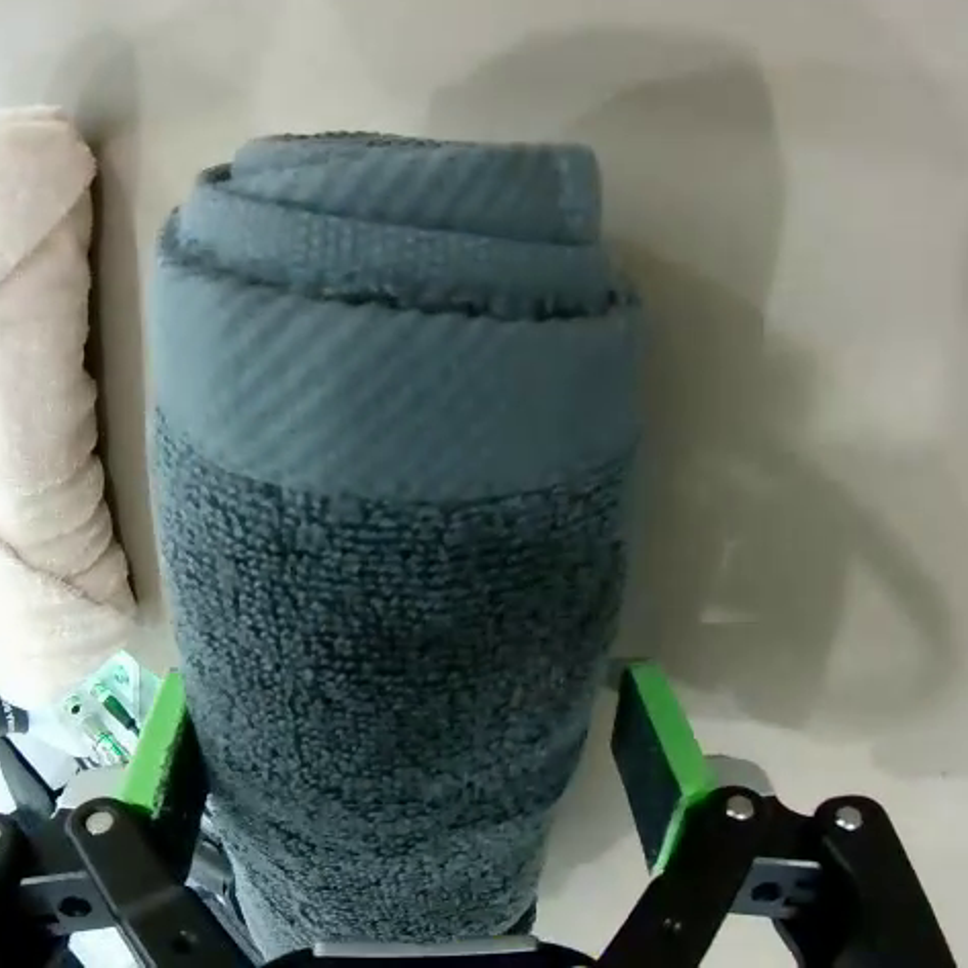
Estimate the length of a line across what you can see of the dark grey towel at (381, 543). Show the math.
Physical size ≈ 6.5 cm
Opposite edges: (161, 547), (626, 540)
Apparent size = √((626 - 161)² + (547 - 540)²) = 465 px
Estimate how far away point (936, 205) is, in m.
0.093
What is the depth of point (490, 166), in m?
0.076
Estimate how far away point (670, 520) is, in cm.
14.0
